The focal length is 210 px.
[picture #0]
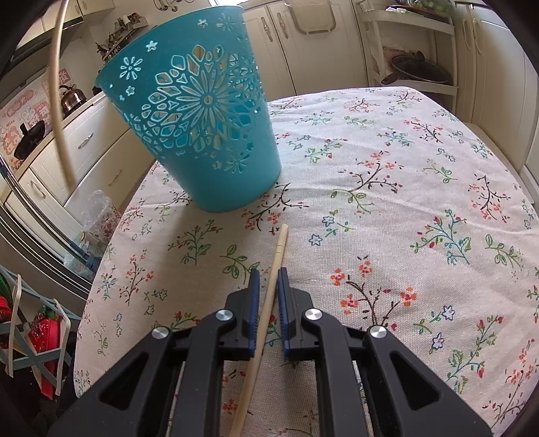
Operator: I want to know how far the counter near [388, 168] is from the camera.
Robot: 16.4 cm
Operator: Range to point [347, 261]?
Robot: 12.6 cm
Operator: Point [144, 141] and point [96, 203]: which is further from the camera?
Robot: point [96, 203]
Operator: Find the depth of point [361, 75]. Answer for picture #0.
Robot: 71.7 cm
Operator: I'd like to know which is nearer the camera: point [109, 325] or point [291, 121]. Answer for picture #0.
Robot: point [109, 325]
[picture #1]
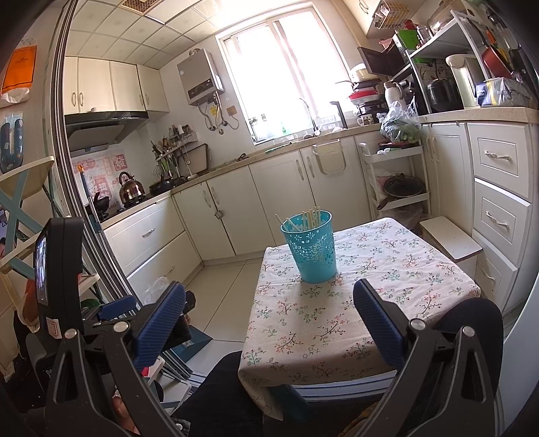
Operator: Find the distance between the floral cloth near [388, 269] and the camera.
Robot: 45.6 cm
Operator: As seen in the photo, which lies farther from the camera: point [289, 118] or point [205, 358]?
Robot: point [289, 118]
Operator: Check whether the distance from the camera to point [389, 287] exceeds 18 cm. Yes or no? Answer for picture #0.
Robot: no
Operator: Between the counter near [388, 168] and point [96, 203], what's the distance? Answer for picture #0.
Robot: 110.6 cm
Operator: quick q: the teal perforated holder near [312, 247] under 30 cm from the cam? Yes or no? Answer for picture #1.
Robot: no
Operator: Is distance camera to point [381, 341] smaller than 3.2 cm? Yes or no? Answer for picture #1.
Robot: no
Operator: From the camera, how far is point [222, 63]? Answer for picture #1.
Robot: 156.0 cm
